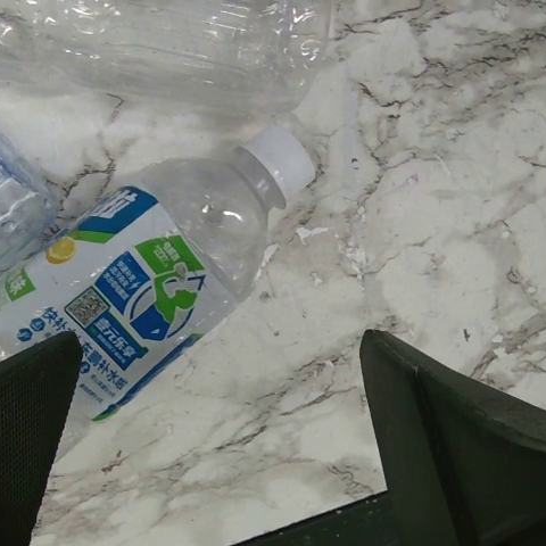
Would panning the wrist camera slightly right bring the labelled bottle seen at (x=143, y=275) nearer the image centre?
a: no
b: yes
a
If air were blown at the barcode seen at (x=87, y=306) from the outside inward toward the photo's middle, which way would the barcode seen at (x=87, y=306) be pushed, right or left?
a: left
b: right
b
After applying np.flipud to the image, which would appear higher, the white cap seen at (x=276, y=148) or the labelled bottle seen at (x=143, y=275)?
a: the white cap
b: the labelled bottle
b
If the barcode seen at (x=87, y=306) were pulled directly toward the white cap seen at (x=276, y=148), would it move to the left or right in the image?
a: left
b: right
b
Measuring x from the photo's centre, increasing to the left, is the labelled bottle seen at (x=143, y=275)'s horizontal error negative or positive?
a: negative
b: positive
b
